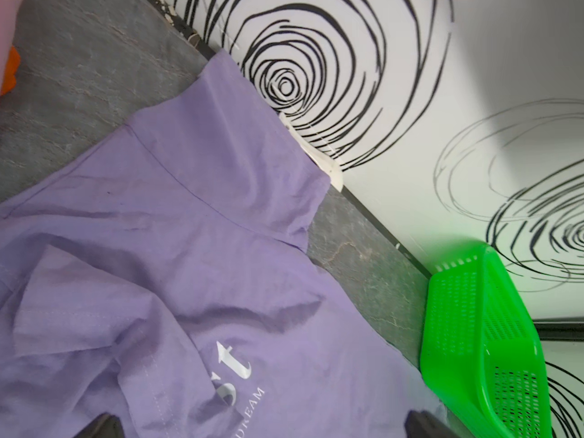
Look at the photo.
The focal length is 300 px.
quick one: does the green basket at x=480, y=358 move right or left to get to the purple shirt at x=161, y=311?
Left.
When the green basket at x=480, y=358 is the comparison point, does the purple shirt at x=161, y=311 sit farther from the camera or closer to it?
Closer.
